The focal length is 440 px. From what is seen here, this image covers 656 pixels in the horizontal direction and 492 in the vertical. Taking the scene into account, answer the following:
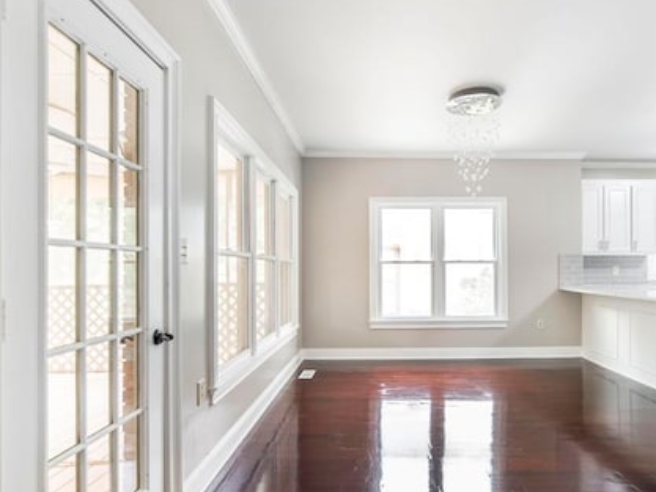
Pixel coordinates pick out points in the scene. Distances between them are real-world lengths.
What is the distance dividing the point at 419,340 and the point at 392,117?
2784 mm

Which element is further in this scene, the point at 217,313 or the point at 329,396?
the point at 329,396

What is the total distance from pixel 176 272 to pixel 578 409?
321cm

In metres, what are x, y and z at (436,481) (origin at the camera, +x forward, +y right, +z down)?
(2.30, 0.60, 1.29)

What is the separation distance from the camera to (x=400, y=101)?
3.86 meters

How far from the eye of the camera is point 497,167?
217 inches

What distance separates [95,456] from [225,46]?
229 centimetres

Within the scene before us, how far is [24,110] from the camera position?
4.22ft

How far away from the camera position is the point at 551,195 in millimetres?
5415

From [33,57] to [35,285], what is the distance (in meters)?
0.61

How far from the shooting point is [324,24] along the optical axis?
275 cm

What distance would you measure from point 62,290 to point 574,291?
5.39 meters

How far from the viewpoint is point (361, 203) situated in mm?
5682

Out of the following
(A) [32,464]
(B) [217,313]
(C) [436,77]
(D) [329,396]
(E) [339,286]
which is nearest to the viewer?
(A) [32,464]

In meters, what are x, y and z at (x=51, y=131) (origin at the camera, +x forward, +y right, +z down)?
(1.41, -0.77, -0.32)

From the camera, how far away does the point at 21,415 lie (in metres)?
1.24

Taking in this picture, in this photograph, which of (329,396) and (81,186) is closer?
(81,186)

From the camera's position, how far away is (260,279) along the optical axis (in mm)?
3876

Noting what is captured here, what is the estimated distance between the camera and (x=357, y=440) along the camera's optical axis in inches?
115

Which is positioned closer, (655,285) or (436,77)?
(436,77)

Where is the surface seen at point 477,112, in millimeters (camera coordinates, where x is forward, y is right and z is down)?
(3716, 1300, -1143)

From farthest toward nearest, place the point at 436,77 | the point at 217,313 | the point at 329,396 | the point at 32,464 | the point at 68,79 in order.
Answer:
1. the point at 329,396
2. the point at 436,77
3. the point at 217,313
4. the point at 68,79
5. the point at 32,464

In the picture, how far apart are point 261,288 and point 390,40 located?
223cm
